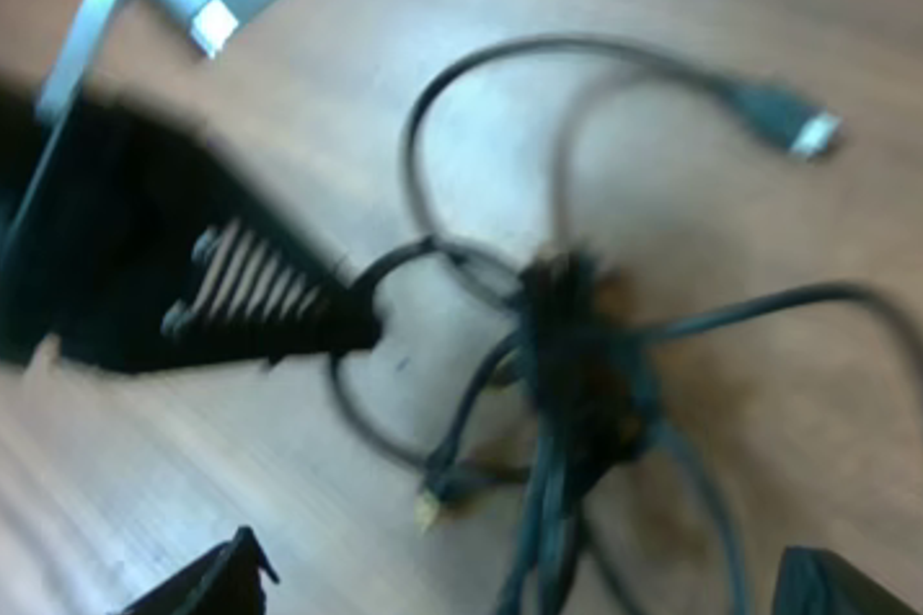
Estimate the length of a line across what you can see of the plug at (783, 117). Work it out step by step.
Actual size: about 5.0 cm
Edge pixels: (724, 88), (835, 143)
Size in the image = sqrt((835 - 724)^2 + (143 - 88)^2) = 124 px
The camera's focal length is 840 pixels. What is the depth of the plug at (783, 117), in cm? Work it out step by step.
Distance = focal length * actual size / size in the image = 840 * 5.0 / 124 = 33.9 cm
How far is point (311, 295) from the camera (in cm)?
24.3
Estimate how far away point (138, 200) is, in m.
0.197
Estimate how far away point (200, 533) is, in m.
0.401
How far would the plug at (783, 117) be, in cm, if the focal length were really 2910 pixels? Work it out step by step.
Distance = focal length * actual size / size in the image = 2910 * 5.0 / 124 = 117.3 cm
